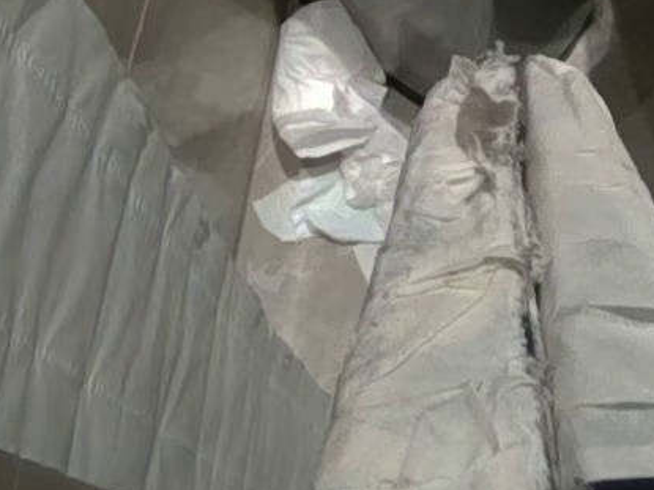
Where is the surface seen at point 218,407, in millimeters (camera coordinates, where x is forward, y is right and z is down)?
(403, -40, 61)

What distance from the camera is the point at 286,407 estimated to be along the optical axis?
0.521m

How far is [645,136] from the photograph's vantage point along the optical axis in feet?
2.639

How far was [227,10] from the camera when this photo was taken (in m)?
0.709

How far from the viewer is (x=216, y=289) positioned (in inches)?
15.38

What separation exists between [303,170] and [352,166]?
40mm

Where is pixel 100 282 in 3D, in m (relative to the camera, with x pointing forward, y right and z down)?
(0.277, -0.058, 0.009)

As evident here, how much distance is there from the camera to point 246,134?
2.630ft

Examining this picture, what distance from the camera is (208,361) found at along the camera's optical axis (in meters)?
0.385

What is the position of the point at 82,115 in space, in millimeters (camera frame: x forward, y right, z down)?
(254, -59, -32)

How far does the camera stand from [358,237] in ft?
2.606

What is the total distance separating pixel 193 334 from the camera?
0.365 metres

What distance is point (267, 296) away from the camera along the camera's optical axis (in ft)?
2.589
